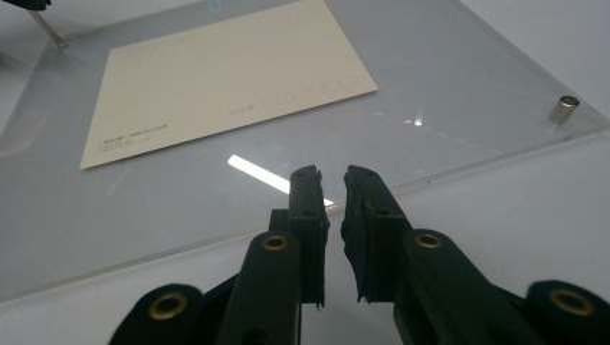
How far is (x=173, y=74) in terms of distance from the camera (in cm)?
23.3

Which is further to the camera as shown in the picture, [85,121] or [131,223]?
[85,121]

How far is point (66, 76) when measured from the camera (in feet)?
0.821

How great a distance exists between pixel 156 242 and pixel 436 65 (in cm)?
19.4

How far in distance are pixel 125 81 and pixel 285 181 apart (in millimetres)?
163

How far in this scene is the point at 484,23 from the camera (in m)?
0.219

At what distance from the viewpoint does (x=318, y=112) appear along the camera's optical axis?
0.190 metres

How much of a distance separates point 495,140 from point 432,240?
0.399 ft

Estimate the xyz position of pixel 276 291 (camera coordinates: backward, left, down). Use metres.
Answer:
(-0.054, 0.005, 0.020)

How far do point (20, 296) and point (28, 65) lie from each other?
0.224 m

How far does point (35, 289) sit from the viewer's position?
0.145 metres

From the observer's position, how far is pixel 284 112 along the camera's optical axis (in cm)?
19.3

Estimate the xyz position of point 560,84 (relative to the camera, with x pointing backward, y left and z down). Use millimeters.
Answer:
(-177, -146, -50)

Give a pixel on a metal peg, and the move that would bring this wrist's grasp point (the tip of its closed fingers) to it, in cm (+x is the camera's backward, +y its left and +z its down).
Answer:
(564, 109), offset (-4.7, -12.5, -3.8)

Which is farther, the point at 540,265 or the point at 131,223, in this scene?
the point at 131,223

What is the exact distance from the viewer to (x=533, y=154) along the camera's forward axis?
15.3cm

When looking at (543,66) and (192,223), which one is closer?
(192,223)

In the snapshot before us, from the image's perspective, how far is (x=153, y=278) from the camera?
0.463 feet
